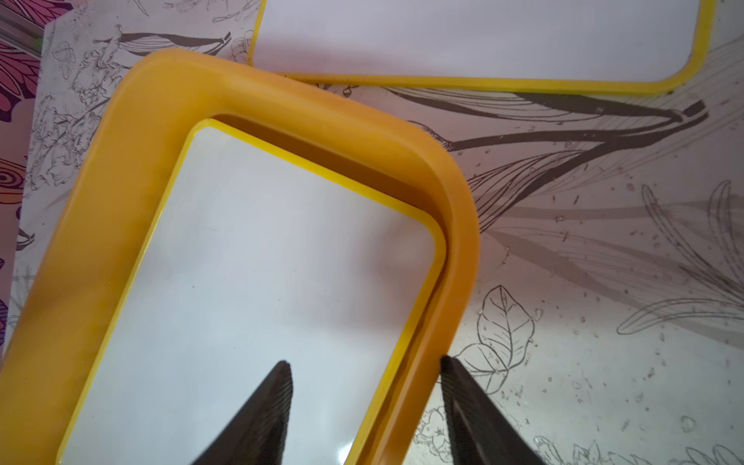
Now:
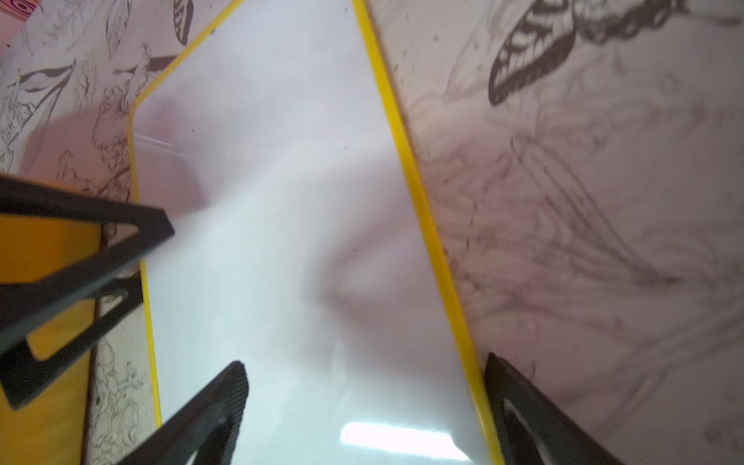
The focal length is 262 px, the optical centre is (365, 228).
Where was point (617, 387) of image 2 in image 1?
out of view
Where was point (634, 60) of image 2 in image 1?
out of view
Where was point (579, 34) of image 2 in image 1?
out of view
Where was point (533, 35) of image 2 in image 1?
out of view
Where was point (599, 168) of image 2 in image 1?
out of view
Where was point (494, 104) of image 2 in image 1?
out of view
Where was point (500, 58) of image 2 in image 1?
out of view
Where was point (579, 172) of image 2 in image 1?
out of view
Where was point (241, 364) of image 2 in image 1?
on the gripper
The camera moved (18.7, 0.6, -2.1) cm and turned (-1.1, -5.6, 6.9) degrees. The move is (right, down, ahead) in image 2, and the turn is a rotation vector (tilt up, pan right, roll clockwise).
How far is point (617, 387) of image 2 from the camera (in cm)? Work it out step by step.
Same point in image 1: out of view, so can't triangulate
Estimated depth ~ 8.3 cm
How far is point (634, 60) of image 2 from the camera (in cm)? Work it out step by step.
Same point in image 1: out of view, so can't triangulate
Estimated depth ~ 8.6 cm
